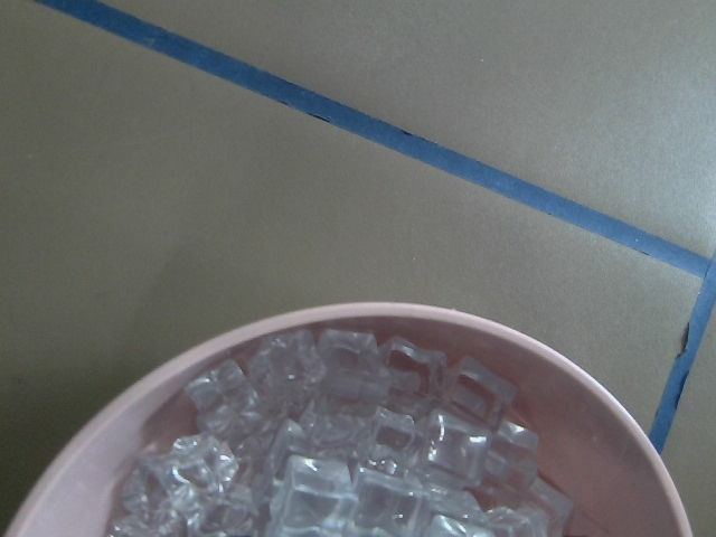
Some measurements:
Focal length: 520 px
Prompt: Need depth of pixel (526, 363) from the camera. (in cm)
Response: 15.7 cm

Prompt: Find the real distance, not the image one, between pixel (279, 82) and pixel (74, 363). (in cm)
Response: 14.9 cm

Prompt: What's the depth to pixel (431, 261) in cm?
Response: 23.8 cm

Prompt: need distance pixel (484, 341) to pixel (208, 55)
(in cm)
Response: 16.7 cm

